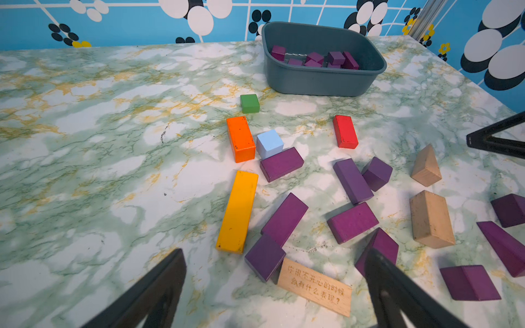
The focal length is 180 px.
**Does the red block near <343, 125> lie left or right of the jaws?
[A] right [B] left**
A

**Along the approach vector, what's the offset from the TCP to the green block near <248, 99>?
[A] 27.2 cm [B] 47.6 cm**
A

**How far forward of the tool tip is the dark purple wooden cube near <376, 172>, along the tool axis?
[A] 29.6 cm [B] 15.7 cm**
B

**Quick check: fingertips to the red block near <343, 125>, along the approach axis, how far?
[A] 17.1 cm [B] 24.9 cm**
B

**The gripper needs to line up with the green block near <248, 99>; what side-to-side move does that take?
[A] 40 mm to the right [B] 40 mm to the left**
B

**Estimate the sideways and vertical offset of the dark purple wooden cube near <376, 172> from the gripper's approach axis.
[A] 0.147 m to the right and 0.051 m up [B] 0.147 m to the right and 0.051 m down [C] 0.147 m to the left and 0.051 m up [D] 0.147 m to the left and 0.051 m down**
B

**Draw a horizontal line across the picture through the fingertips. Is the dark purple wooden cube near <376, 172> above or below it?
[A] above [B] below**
A

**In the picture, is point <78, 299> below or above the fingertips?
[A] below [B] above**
A

